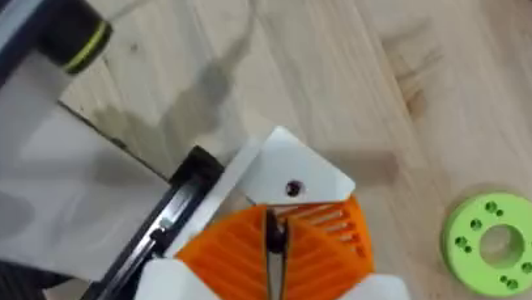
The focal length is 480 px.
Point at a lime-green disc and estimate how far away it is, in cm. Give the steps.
Pixel: (505, 271)
Opposite edges: (497, 193), (497, 296)
Size in pixels = 296 − 193 = 103 px
Real size ≈ 8.8 cm
Depth = focal length × real size ÷ size in pixels = 480 × 8.8 ÷ 103 = 41.0 cm
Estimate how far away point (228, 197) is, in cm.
23.4
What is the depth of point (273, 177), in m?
0.246
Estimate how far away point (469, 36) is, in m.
0.415
